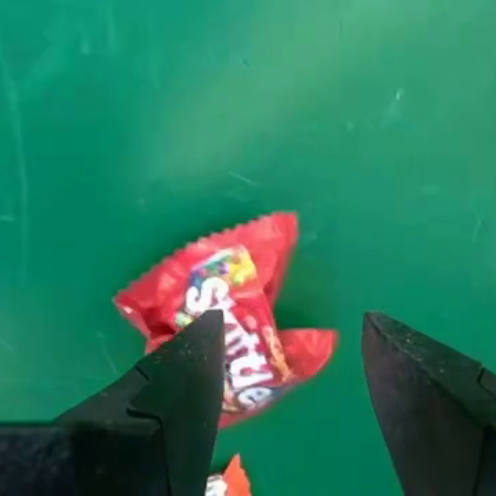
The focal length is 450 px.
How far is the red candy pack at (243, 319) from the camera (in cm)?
13.3
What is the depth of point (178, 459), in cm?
6.4
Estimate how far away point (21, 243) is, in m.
0.13
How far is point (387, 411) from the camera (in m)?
0.09
